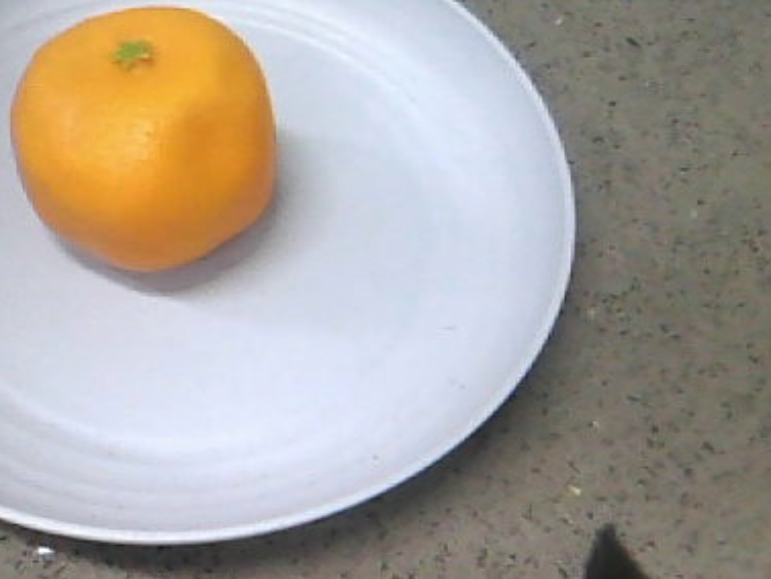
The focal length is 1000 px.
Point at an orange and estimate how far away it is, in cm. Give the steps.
Position in the image: (140, 109)
Opposite edges: (119, 10), (170, 267)
Size in pixels = sqrt((170 - 119)^2 + (267 - 10)^2) = 262 px
Real size: about 7.1 cm
Depth = focal length * real size / size in pixels = 1000 * 7.1 / 262 = 27.1 cm
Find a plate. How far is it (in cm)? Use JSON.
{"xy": [254, 389], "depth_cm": 28.6}
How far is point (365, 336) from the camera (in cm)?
29.6
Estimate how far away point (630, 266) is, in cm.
31.8
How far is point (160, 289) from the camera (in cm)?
30.4
